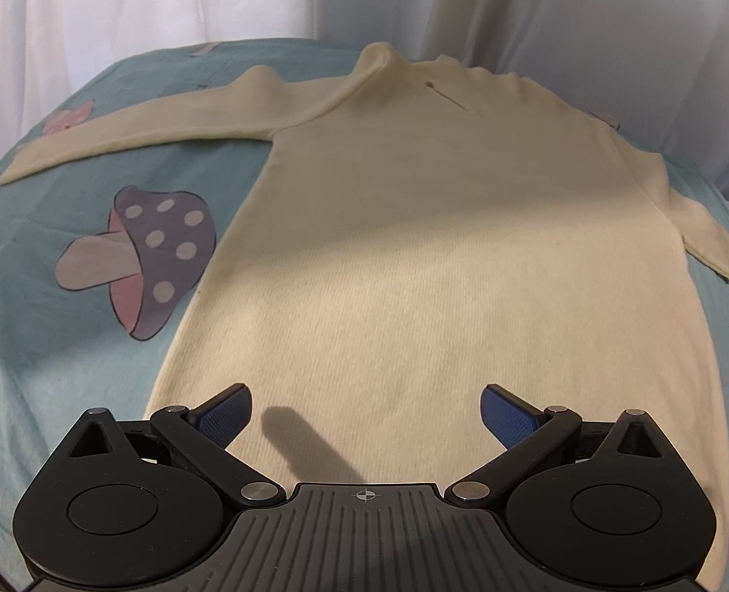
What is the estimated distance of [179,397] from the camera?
0.527 ft

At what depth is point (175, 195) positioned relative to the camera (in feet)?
0.83

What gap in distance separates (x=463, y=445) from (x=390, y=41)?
1.903ft

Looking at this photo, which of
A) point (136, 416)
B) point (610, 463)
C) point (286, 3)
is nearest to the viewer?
point (610, 463)

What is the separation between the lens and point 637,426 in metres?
0.07

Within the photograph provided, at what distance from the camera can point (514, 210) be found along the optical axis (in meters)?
0.25

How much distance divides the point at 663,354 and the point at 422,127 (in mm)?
281

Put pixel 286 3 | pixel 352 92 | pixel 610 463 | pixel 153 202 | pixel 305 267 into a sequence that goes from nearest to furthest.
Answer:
pixel 610 463, pixel 305 267, pixel 153 202, pixel 352 92, pixel 286 3

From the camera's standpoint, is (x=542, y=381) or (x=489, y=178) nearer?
(x=542, y=381)

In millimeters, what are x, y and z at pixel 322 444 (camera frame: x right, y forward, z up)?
(-20, 156, -69)

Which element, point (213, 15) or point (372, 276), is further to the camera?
point (213, 15)

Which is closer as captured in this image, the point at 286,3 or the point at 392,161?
the point at 392,161

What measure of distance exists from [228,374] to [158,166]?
0.23 m

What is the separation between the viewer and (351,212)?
23.6cm

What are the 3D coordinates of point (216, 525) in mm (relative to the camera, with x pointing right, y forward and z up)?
(-25, 49, -39)

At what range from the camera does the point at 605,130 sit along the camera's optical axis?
0.35m

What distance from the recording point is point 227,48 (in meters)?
0.44

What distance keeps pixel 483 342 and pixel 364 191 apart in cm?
13.3

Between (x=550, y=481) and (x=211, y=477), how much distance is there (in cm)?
7.0

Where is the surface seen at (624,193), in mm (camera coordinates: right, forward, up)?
(267, 287, 107)

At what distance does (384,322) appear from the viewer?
0.19 metres

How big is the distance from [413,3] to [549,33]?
22.1cm

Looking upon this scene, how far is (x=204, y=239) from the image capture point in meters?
0.23
